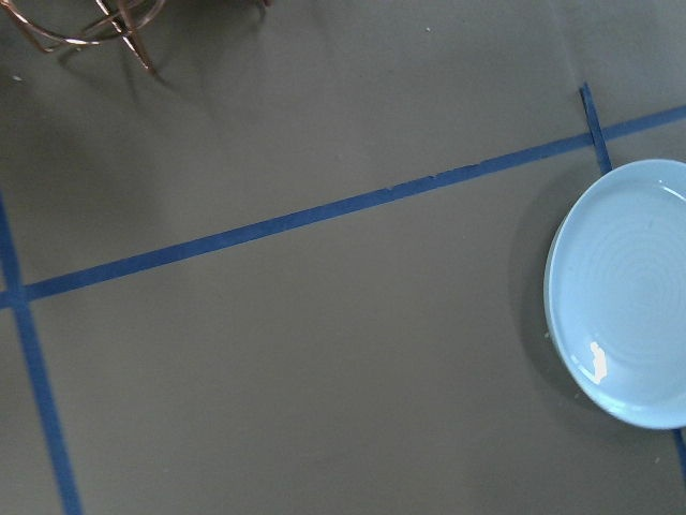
depth at the spot at (267, 408):
32.4 centimetres.
lens-to-spot at (211, 347) distance:
31.9 centimetres.
the spot at (23, 392) vs the spot at (681, 432) farther:
The spot at (681, 432).
range to the spot at (118, 83):
31.8 centimetres.
range to the spot at (601, 149):
37.8 centimetres.
the spot at (613, 152) observed depth:
38.0 centimetres.
